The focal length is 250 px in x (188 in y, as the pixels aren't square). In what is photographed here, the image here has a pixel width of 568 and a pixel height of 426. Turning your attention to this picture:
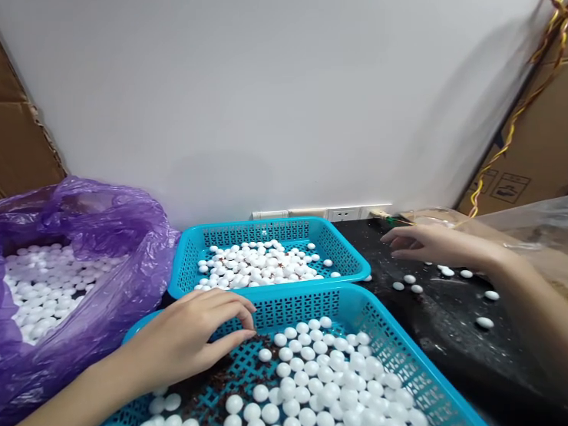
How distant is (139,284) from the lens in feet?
0.889

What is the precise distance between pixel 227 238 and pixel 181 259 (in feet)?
0.391

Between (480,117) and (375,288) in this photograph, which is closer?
(375,288)

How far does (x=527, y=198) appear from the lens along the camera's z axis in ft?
1.739

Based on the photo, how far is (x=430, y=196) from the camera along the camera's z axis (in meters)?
0.646

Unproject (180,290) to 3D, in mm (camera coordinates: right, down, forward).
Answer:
(-140, 138, 332)

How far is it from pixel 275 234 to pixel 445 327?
0.308 m

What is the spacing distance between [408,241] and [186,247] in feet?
1.169

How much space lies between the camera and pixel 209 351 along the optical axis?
0.758 feet

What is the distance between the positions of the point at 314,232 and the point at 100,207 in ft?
1.336

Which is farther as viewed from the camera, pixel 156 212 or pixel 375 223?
pixel 375 223

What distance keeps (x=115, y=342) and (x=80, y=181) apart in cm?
29.6

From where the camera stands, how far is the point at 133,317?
270mm

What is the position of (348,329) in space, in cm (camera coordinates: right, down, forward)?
(8.2, 19.9, 34.2)

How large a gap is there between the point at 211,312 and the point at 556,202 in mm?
502

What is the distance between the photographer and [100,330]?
24.3 centimetres

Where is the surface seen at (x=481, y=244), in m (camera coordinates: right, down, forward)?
(0.207, 0.044, 0.281)

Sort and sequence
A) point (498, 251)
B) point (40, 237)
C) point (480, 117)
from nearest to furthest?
1. point (498, 251)
2. point (40, 237)
3. point (480, 117)

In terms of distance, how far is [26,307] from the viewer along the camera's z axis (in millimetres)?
328

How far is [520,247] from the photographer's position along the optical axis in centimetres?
52.6

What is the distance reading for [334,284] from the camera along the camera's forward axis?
335mm

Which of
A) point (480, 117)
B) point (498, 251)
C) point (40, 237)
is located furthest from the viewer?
point (480, 117)

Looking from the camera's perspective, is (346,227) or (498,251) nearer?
(498,251)
